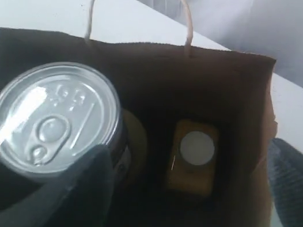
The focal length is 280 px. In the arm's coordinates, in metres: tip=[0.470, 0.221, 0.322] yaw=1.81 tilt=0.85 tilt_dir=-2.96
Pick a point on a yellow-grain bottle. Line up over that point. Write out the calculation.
Yellow-grain bottle: at (187, 178)
Where the gripper would land: (163, 219)
Error right in the picture ≈ 0.020 m
Error up in the picture ≈ 0.030 m
Picture right, in the arm's axes = (cos(yaw), sin(yaw)) = (cos(1.81), sin(1.81)) = (-0.237, 0.972)
Picture up, in the arm's axes = (-sin(yaw), cos(yaw)) = (-0.972, -0.237)
Move = error right · picture right + error up · picture up = 0.020 · (-0.237, 0.972) + 0.030 · (-0.972, -0.237) = (-0.034, 0.012) m
New position = tip + move = (0.470, 0.221) + (-0.034, 0.012) = (0.436, 0.233) m
Distance to move = √((-0.034)² + 0.012²) = 0.036 m
Lined up before the move (within 0.02 m)? 0.036 ≥ 0.02, so no
